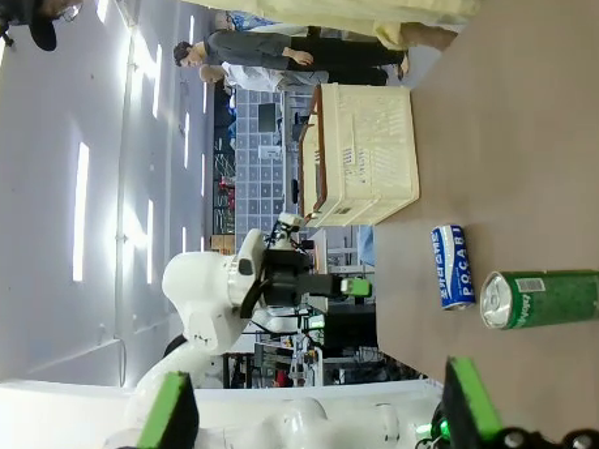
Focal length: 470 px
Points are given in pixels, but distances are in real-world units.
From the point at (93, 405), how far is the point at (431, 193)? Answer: 155.5 cm.
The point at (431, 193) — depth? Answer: 84.5 cm.
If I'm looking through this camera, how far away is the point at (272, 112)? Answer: 494.4 cm.
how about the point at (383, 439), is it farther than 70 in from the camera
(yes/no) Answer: No.
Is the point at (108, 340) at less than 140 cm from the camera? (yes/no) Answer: No.
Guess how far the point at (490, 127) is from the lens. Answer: 61.4 cm.
